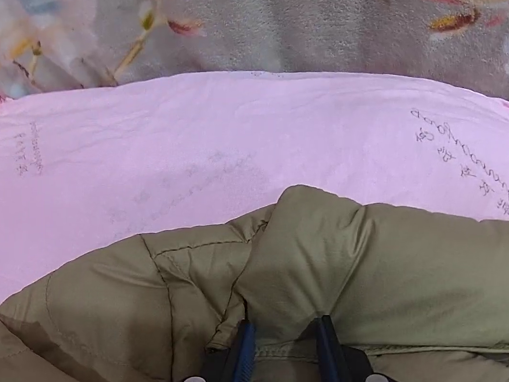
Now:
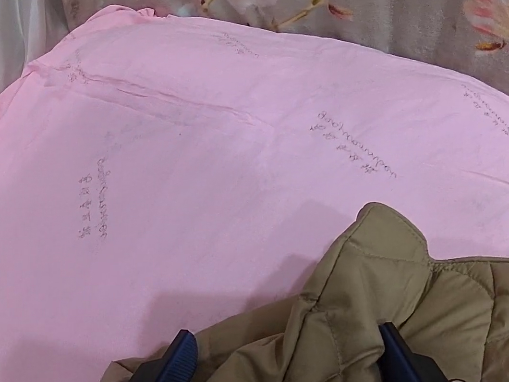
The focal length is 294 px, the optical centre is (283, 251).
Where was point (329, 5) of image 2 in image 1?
[169, 21]
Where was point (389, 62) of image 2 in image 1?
[273, 92]
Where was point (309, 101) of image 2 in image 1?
hidden
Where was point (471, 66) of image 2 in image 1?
[425, 61]
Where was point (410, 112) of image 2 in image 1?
hidden
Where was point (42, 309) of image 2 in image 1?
out of view
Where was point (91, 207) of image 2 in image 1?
out of view
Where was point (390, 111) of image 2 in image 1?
hidden
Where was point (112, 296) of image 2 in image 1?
out of view
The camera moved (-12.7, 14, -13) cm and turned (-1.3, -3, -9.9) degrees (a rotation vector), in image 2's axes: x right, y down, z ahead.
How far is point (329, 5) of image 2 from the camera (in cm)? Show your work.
Same point in image 1: (169, 21)
Lens distortion: too large to triangulate
Depth by eye ≈ 32.3 cm
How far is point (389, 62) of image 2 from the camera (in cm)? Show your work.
Same point in image 1: (273, 92)
Lens distortion: too large to triangulate
Depth by eye ≈ 33.3 cm
